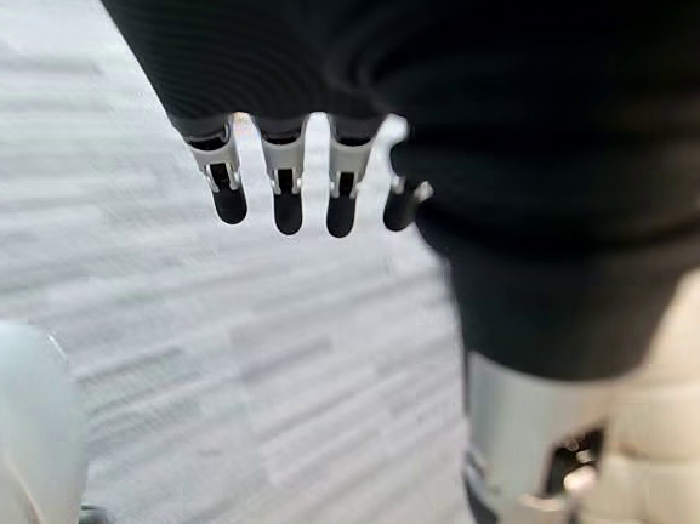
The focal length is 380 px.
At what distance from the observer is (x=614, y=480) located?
1005 millimetres

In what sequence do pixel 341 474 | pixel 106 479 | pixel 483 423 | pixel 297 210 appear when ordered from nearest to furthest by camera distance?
pixel 483 423 < pixel 297 210 < pixel 106 479 < pixel 341 474

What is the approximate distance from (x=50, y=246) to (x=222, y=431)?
14.20 inches

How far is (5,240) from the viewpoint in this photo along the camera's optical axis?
0.492 metres

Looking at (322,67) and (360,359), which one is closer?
(322,67)

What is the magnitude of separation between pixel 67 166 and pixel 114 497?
46.5 cm

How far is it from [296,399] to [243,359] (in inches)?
4.91

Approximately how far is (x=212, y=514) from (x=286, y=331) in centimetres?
30.4

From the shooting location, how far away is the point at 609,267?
0.052 metres

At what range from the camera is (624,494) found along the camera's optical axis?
0.990 m

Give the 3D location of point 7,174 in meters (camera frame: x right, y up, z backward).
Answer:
(-0.455, 0.116, -0.509)

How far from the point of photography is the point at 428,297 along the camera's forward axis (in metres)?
0.915

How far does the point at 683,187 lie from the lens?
0.162ft

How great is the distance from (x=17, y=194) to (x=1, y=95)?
0.141 m

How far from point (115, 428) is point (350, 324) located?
0.430m

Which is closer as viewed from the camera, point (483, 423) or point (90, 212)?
point (483, 423)

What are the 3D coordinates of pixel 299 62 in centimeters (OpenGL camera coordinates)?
(-0.9, 3.7, -7.3)

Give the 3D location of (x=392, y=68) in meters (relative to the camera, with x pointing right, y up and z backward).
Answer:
(0.006, 0.029, -0.060)

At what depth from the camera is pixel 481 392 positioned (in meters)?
0.072

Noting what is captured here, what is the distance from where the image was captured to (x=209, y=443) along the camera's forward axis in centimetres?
56.9

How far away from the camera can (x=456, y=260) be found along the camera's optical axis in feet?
0.210

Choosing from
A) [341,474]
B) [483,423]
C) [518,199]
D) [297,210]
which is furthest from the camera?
[341,474]

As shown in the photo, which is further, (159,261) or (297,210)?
(159,261)
